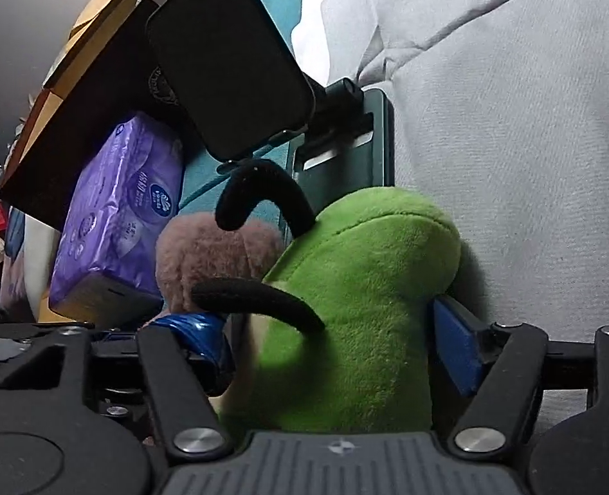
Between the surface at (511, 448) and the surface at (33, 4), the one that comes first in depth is the surface at (511, 448).
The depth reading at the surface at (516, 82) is 191 millimetres.
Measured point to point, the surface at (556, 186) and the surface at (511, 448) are 133 millimetres apart.
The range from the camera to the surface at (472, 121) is 201 millimetres.
